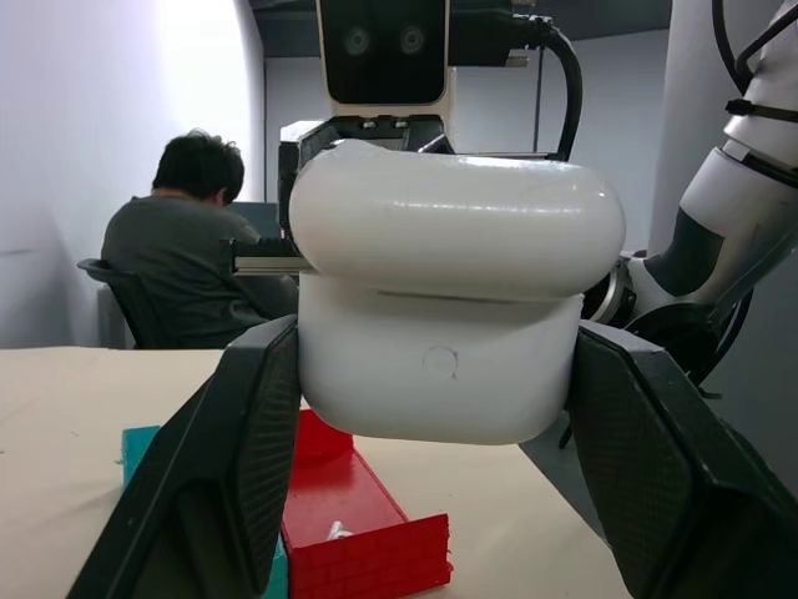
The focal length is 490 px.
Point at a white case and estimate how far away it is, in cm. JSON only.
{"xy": [448, 312], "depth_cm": 8.3}
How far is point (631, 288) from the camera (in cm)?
32.8
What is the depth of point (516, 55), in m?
0.156
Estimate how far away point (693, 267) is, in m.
0.302
